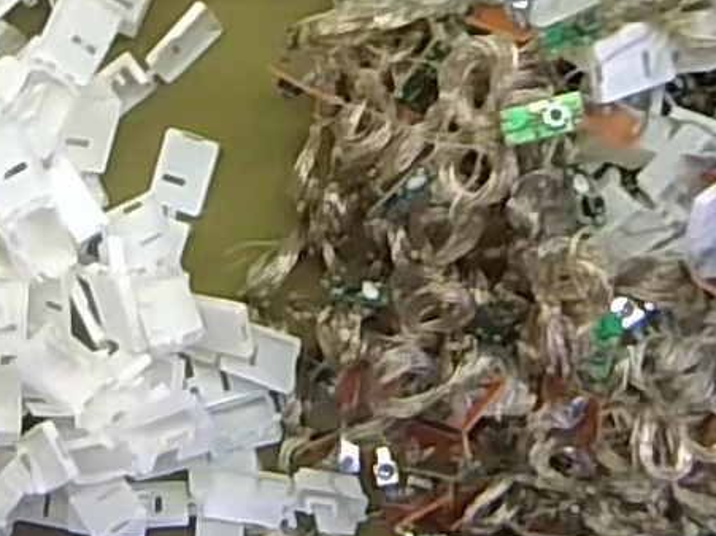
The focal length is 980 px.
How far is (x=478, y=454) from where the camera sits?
1.105ft

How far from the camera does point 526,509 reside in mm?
330

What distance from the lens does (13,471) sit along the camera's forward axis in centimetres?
30.2

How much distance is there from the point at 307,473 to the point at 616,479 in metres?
0.10

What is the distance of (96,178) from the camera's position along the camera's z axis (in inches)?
12.92

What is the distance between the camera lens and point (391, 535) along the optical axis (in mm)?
348

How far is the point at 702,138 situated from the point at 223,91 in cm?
15.5

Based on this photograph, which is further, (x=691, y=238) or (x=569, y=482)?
(x=569, y=482)

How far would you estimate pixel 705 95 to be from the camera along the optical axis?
32.3 centimetres

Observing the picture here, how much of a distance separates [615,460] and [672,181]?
3.69 inches

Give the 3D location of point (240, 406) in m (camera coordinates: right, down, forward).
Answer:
(-0.041, 0.048, 0.335)

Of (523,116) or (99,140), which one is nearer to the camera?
(523,116)

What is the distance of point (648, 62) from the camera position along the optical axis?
28.9 centimetres

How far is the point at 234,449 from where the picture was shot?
0.34 m

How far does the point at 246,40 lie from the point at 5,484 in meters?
0.17

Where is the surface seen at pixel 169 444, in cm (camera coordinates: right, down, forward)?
(-5.9, 5.6, 30.2)

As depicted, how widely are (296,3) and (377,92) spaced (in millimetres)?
60

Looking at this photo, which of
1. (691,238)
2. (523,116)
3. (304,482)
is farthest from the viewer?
(304,482)

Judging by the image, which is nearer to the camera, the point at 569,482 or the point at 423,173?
the point at 423,173

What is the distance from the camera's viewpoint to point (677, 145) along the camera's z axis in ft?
1.01

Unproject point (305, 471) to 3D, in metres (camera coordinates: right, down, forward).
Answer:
(-0.018, 0.070, 0.334)

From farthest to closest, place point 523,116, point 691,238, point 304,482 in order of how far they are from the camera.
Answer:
1. point 304,482
2. point 691,238
3. point 523,116

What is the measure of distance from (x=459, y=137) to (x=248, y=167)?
88 mm
